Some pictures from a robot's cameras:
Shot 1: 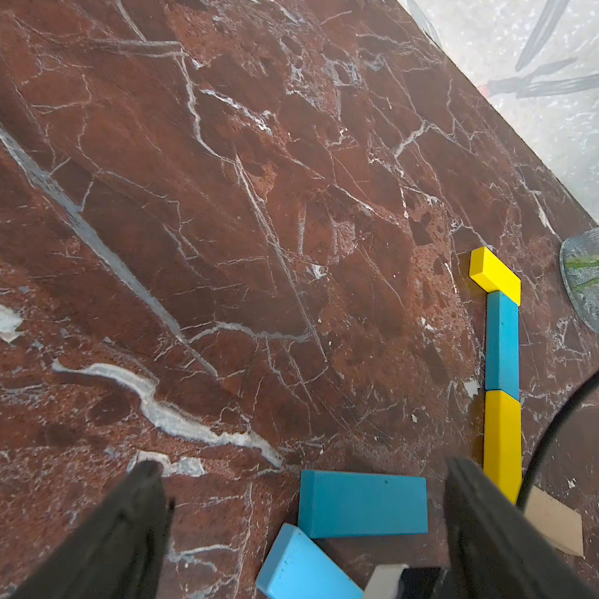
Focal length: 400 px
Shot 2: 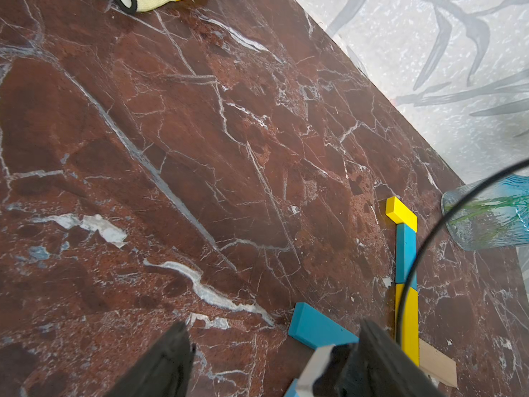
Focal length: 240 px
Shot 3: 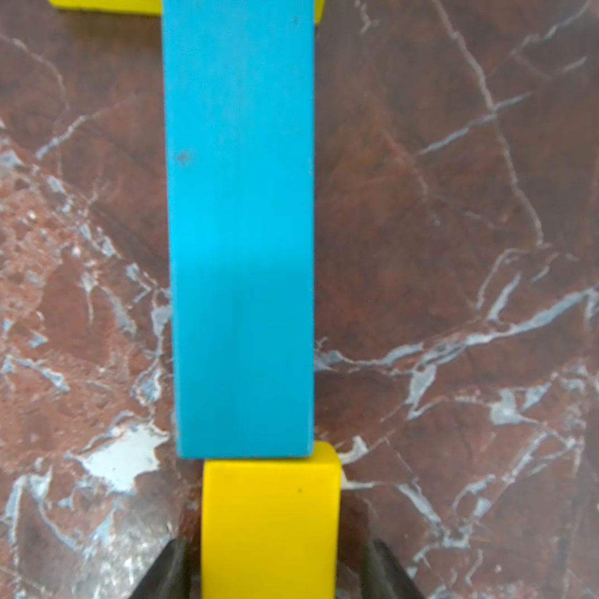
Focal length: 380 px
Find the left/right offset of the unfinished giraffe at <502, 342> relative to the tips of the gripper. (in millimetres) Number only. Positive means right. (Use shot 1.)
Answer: +180
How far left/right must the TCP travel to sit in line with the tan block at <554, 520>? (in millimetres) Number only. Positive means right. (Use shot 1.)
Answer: +207
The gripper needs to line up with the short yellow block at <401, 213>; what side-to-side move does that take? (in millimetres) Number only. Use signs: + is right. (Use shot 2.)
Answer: +205
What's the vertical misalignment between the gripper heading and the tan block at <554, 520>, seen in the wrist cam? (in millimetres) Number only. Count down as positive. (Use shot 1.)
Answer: +242
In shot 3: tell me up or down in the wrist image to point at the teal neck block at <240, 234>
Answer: up
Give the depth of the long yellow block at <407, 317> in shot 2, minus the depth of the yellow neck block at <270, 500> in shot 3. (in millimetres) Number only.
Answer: 232
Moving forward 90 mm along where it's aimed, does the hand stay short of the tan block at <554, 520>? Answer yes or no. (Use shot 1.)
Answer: yes
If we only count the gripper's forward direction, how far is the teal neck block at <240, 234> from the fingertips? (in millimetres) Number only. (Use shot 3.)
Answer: 14
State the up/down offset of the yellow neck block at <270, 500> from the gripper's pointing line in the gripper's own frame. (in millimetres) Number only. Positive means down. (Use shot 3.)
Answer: -21
